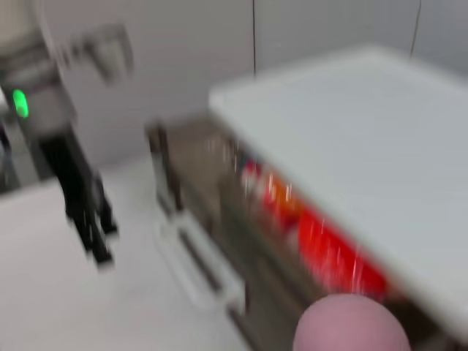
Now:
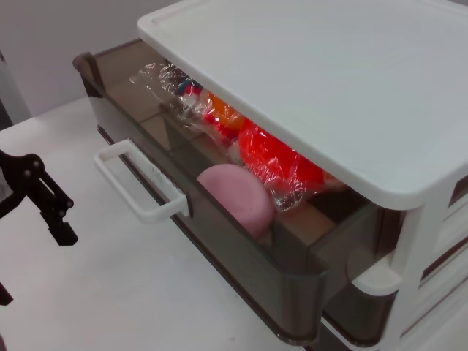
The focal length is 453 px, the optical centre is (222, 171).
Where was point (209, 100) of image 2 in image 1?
[271, 181]
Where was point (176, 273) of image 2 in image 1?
out of view
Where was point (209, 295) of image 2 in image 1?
out of view
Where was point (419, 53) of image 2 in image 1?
out of view
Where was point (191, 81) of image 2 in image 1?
[255, 159]
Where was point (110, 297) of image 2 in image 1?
out of view
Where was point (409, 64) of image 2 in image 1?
out of view
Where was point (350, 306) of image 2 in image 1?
out of view
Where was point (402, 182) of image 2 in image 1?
out of view
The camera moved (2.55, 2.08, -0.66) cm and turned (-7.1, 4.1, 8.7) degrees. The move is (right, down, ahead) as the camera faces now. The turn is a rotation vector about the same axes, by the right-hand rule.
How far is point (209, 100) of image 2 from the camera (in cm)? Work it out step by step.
In image 1: (271, 181)
Lens distortion: small
With the camera's turn undone = (271, 181) rotated by (7.1, -4.1, -8.7) degrees = (235, 120)
Parallax in x = 235 - 209 = 26 px
Pixels from centre = 235 - 222 = 13 px
Depth = (focal length * move right - pixels from centre * move ahead) / parallax = (453 * 2.55 - 13 * (-0.66)) / 26 = (1155.15 - (-8.58)) / 26 = 1163.73 / 26 = 44.8 cm
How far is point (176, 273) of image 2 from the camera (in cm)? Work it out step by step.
In image 1: out of view, so can't triangulate
Estimated depth ≈ 57.9 cm
